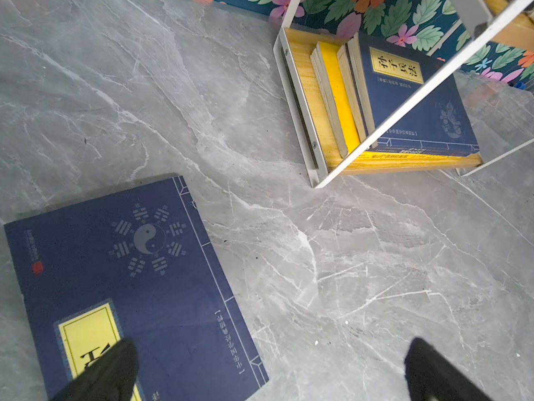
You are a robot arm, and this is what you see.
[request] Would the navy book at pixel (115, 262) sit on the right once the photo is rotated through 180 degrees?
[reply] yes
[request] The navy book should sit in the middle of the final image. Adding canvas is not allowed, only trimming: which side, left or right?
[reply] right
